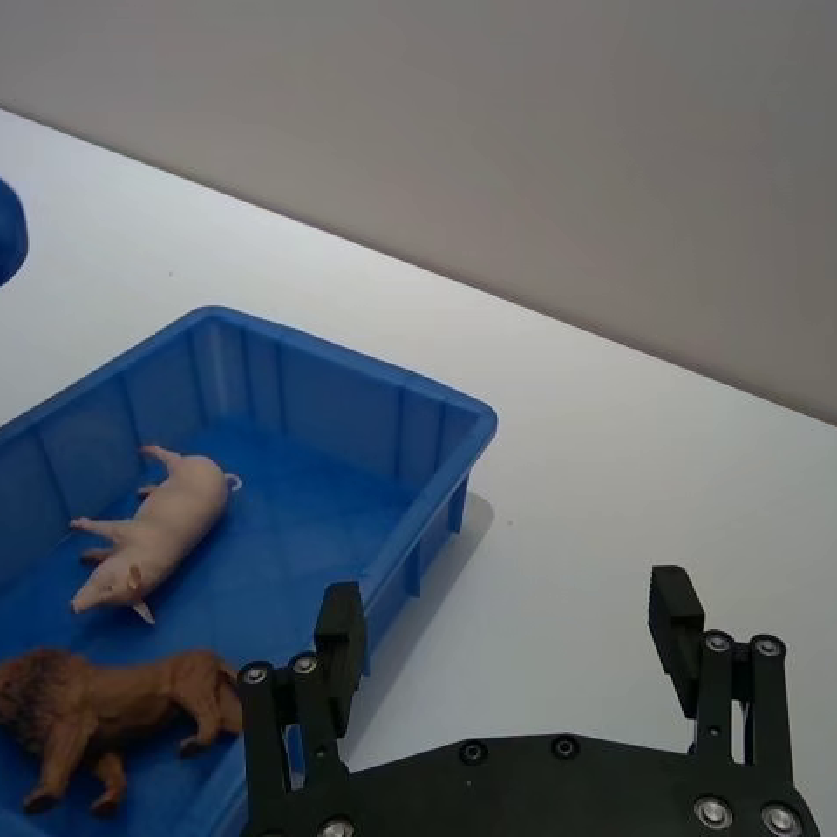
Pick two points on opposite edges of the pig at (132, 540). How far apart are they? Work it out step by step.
Actual size ~ 8.1 cm
Endpoints: (91, 607), (185, 456)
Apparent size = sqrt((185 - 91)**2 + (607 - 456)**2) = 178 px
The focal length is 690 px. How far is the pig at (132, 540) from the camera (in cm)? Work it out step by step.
Depth = focal length * actual size / apparent size = 690 * 8.1 / 178 = 31.4 cm
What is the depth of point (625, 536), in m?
0.385
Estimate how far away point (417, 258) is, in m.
0.590
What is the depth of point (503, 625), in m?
0.332
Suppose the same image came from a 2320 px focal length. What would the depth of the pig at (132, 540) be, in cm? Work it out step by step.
Depth = focal length * actual size / apparent size = 2320 * 8.1 / 178 = 105.6 cm
